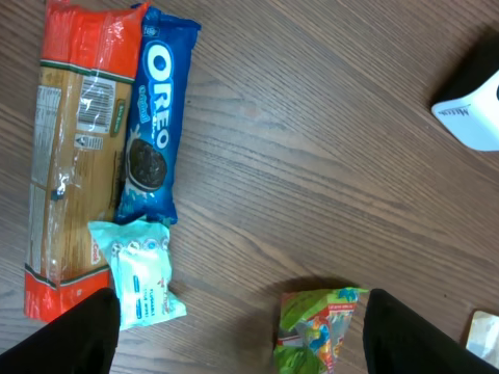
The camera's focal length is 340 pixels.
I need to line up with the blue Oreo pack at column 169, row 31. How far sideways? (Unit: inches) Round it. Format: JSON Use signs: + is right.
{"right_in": -2}
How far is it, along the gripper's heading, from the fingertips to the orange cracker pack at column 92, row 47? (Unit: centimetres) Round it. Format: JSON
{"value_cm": 21}
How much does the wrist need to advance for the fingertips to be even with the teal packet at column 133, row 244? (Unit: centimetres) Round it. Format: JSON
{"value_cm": 18}
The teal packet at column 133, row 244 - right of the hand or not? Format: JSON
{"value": false}
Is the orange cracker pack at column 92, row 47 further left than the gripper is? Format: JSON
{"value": true}
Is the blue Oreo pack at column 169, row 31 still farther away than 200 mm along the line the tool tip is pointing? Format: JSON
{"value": true}
